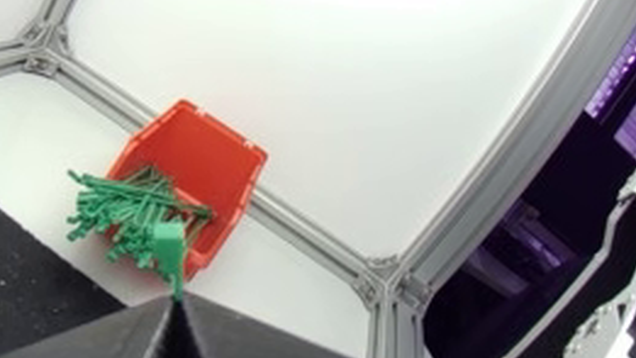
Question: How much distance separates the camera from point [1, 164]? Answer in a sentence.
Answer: The distance between the lens and point [1, 164] is 22.5 inches.

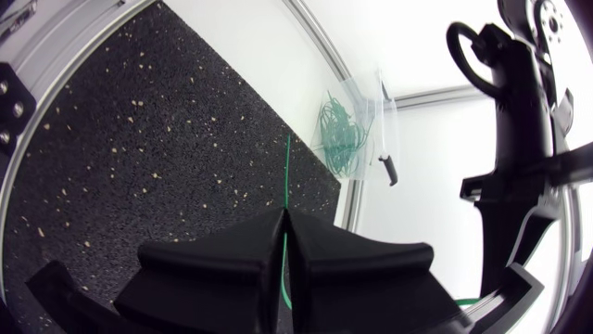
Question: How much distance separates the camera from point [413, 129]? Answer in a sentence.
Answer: The distance between the lens and point [413, 129] is 25.7 inches.

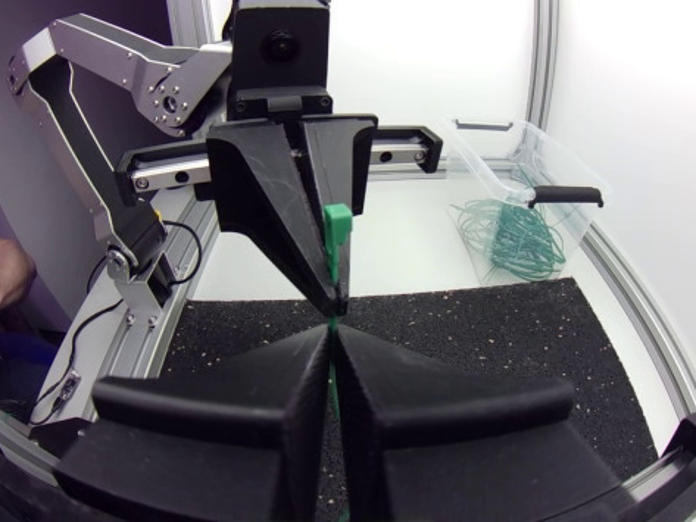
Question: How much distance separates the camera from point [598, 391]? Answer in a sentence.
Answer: The distance between the lens and point [598, 391] is 11.6 inches.

